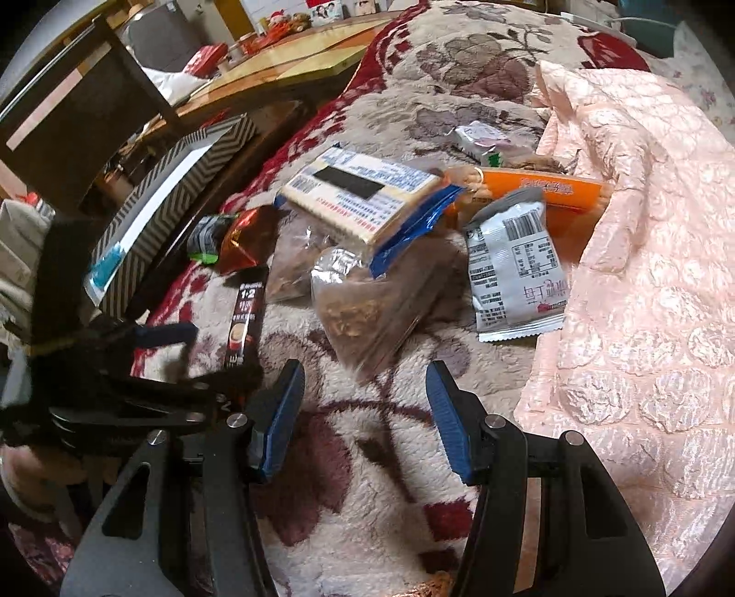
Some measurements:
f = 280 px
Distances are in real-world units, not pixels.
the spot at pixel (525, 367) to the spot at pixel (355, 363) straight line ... 10 cm
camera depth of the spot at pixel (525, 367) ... 15 cm
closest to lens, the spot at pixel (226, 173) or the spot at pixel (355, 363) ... The spot at pixel (355, 363)
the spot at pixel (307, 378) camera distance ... 17 cm
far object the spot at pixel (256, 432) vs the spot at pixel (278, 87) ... The spot at pixel (278, 87)
